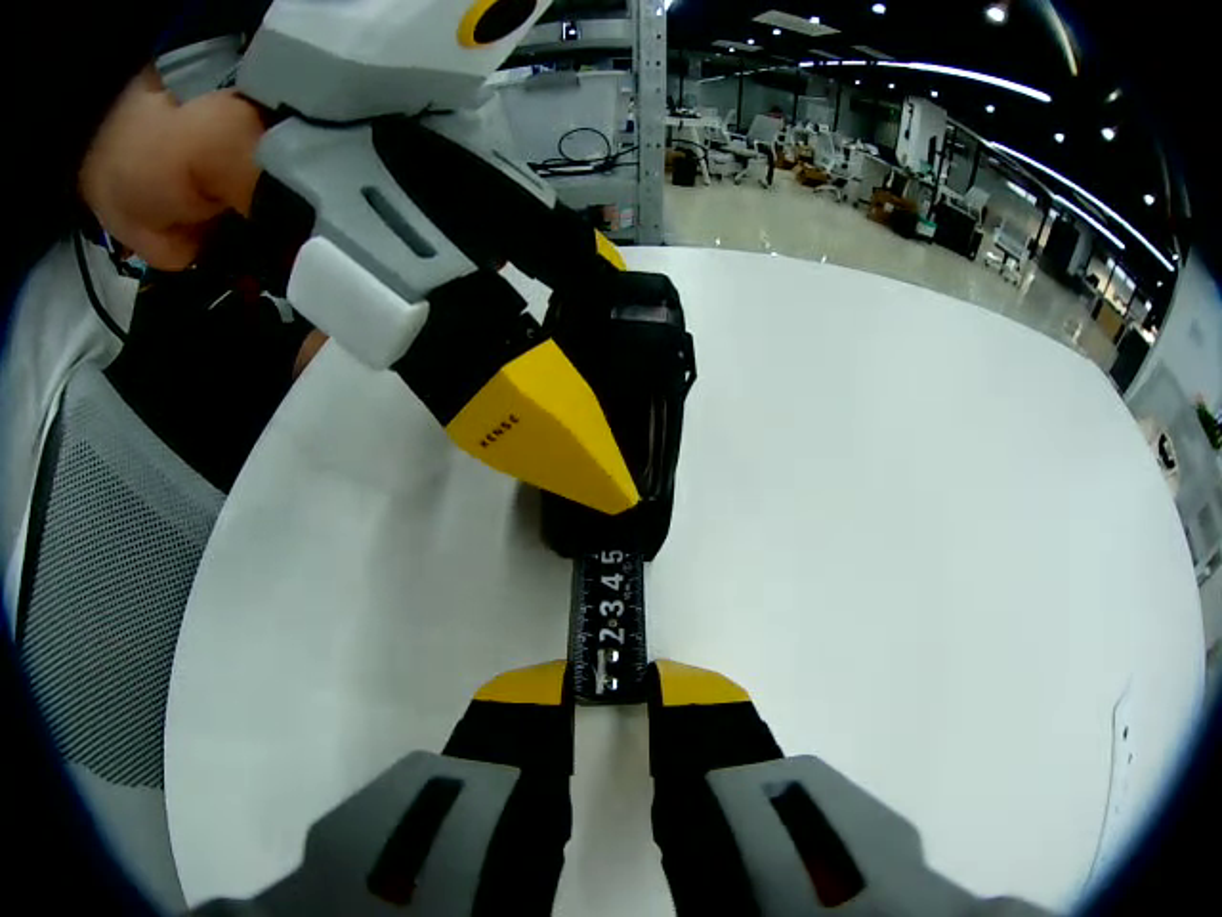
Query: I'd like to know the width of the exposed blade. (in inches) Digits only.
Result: 0.9
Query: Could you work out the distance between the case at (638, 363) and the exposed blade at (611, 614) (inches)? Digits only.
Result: 3.0
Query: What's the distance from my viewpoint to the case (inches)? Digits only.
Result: 4.3
